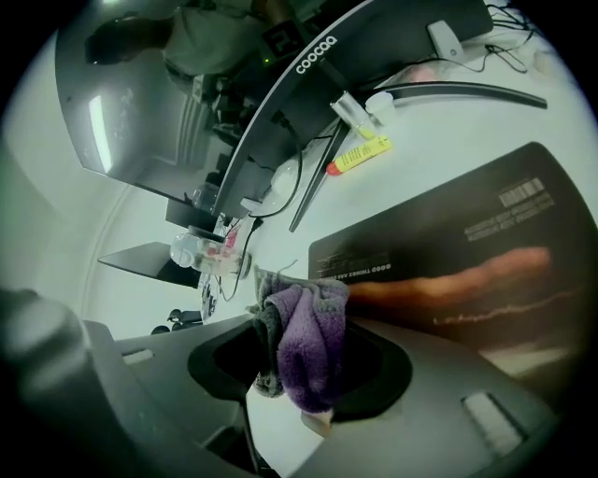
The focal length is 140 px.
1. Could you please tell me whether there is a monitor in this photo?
Yes, there is a monitor with a dark, reflective screen.
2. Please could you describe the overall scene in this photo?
This is a wide, fisheye view of a white desk, with grey gripper parts in the foreground around a fluffy purple and grey cloth. A dark mat with a reddish-brown pattern lies on the right, and a yellow tube with a red end sits further back. Monitors, cables and assorted small items are also around the desk.
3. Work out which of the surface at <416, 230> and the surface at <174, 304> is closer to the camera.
The surface at <416, 230>.
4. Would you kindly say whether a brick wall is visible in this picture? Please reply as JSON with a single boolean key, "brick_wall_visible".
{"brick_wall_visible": false}
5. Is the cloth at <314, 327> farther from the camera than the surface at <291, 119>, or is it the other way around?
The surface at <291, 119>.
